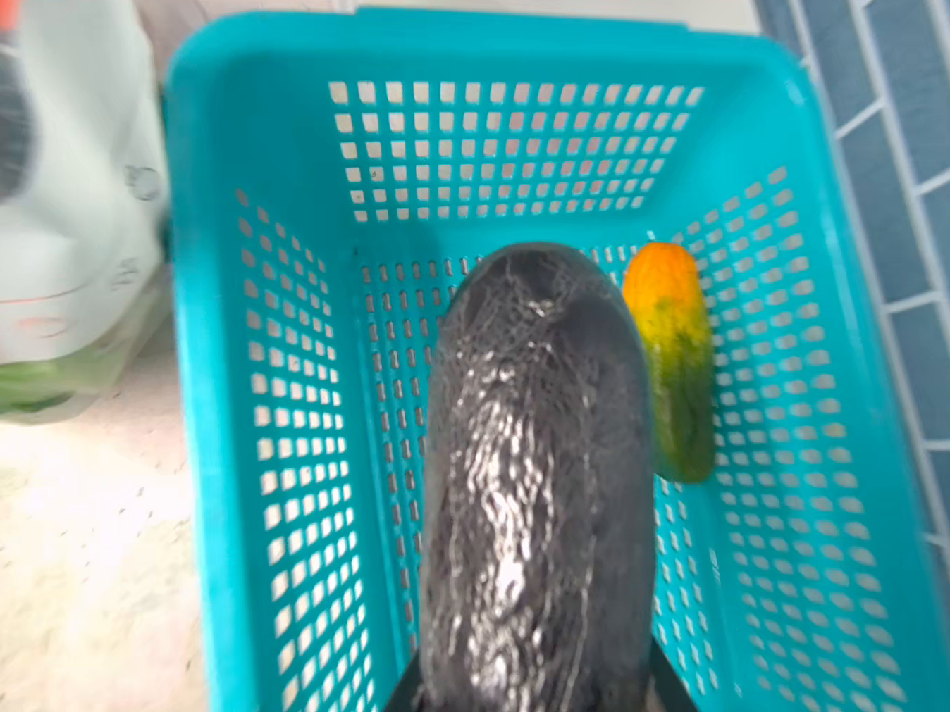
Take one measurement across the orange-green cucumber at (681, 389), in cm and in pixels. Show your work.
Real size ~ 12.4 cm
Edges: (654, 242), (698, 482)
Apparent size = sqrt((698 - 654)**2 + (482 - 242)**2) = 244 px
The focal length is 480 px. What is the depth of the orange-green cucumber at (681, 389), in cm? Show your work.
Distance from the camera = focal length * real size / apparent size = 480 * 12.4 / 244 = 24.4 cm
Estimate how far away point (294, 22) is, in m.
0.17
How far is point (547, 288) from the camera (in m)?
0.07
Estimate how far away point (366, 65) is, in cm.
17.9
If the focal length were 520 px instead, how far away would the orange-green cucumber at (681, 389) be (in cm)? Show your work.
Distance from the camera = focal length * real size / apparent size = 520 * 12.4 / 244 = 26.4 cm
